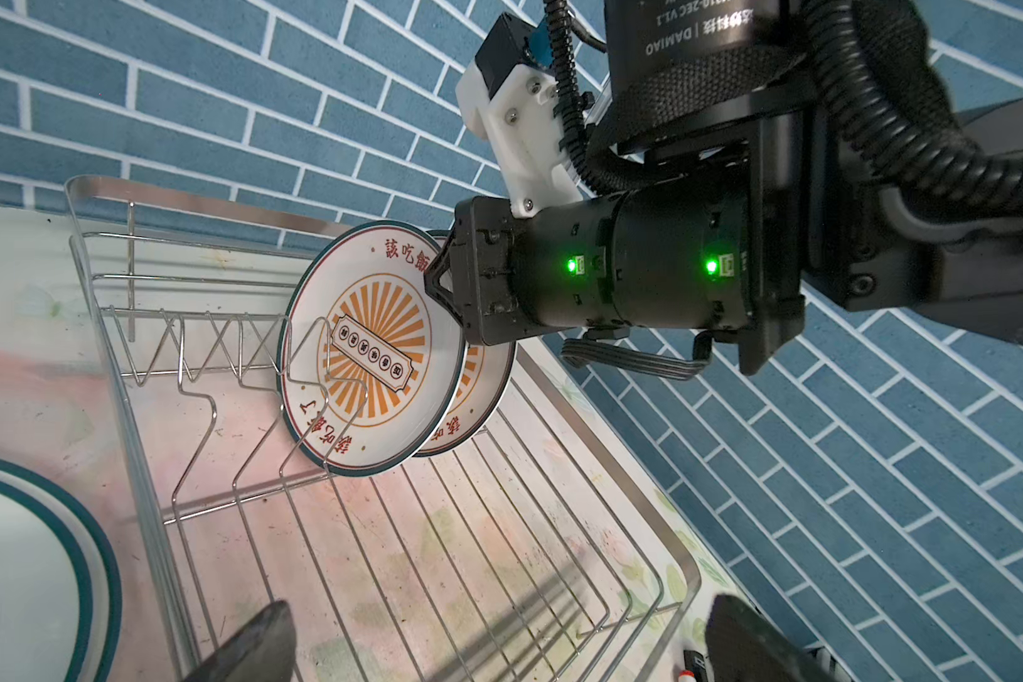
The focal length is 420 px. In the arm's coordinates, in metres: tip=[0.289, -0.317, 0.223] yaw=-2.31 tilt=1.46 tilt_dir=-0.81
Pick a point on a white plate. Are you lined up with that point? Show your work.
White plate: pixel (58, 659)
Going straight down, the gripper lands: below the image
Offset right in the image ≈ -0.107 m
Offset up in the image ≈ 0.038 m
Image right, in the arm's axes = (cos(yaw), sin(yaw)) = (cos(-2.31), sin(-2.31)) = (-0.674, -0.739)
Image up, in the arm's axes = (-sin(yaw), cos(yaw)) = (0.739, -0.674)
Move = offset right * image right + offset up * image up = -0.107 * (-0.674, -0.739) + 0.038 * (0.739, -0.674) = (0.100, 0.053) m
New position = tip + move = (0.289, -0.317) + (0.100, 0.053) = (0.389, -0.264) m
Length of the move = sqrt(0.100^2 + 0.053^2) = 0.113 m
Lined up (within 0.02 m)? 0.113 >= 0.02, so no
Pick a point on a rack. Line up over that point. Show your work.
Rack: pixel (467, 576)
Going straight down, the gripper lands: below the image
Offset right in the image ≈ 0.103 m
Offset up in the image ≈ 0.152 m
Image right, in the arm's axes = (cos(yaw), sin(yaw)) = (cos(-2.31), sin(-2.31)) = (-0.674, -0.739)
Image up, in the arm's axes = (-sin(yaw), cos(yaw)) = (0.739, -0.674)
Move = offset right * image right + offset up * image up = 0.103 * (-0.674, -0.739) + 0.152 * (0.739, -0.674) = (0.043, -0.179) m
New position = tip + move = (0.289, -0.317) + (0.043, -0.179) = (0.332, -0.496) m
Length of the move = sqrt(0.043^2 + (-0.179)^2) = 0.184 m
Lined up already (within 0.02 m)? 0.184 >= 0.02, so no
